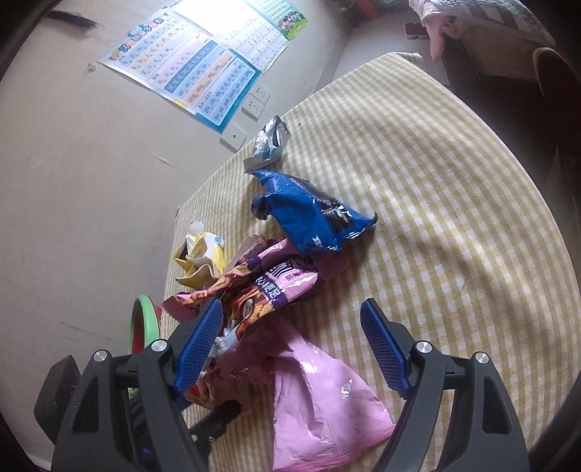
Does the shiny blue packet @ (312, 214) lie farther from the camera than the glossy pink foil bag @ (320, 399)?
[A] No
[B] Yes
B
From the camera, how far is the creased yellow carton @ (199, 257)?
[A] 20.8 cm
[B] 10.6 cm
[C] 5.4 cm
A
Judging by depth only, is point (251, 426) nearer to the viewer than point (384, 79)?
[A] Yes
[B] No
A
